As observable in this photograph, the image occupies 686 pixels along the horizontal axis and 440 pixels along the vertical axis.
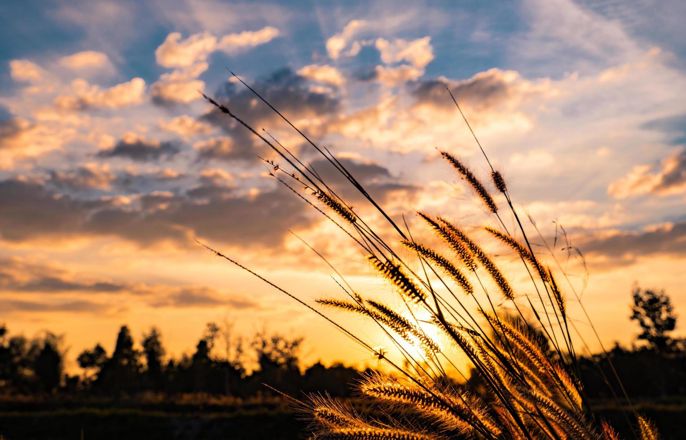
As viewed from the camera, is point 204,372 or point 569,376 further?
point 204,372

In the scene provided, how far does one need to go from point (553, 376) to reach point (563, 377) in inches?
4.2

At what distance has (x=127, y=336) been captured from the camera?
7512cm

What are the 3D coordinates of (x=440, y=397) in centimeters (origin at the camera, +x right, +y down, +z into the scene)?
(35, 64, 176)

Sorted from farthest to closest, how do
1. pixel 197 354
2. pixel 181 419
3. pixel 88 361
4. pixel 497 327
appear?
1. pixel 88 361
2. pixel 197 354
3. pixel 181 419
4. pixel 497 327

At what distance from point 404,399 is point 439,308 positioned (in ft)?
1.56

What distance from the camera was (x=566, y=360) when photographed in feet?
7.20

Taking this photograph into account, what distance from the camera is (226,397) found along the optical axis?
1742cm

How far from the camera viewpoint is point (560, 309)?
92.9 inches

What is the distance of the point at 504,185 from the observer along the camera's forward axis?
2664 millimetres

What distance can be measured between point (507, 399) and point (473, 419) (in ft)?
0.46

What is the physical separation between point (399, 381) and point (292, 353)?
49.3 m

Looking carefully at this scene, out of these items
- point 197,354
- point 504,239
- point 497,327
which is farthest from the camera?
point 197,354

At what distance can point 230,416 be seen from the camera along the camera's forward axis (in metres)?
13.3

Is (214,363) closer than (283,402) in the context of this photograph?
No

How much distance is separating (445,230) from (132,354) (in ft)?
267

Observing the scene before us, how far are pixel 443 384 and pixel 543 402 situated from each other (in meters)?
0.39

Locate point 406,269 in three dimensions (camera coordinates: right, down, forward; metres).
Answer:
(0.23, 0.18, 1.76)

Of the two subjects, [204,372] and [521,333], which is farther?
[204,372]

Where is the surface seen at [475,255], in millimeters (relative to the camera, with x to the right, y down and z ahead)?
(608, 163, 2250)

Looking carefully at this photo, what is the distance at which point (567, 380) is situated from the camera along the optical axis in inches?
85.0

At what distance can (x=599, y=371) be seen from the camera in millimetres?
2473

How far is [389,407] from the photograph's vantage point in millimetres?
1866
